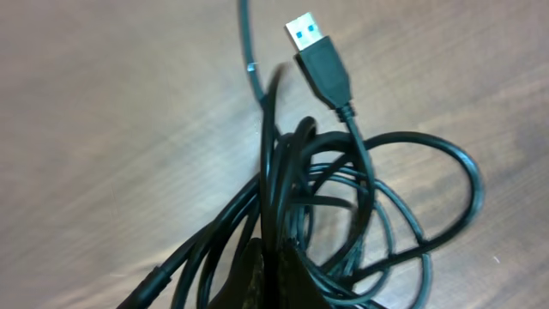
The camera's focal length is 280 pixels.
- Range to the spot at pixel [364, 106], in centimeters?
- About 27.5 cm
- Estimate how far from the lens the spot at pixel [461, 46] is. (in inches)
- About 11.3 in
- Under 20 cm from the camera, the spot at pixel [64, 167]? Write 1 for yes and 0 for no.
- 0
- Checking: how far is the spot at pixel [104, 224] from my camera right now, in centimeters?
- About 25.0 cm
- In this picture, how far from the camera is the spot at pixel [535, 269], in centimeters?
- About 25.6 cm
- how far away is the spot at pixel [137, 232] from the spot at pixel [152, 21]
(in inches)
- About 8.2 in
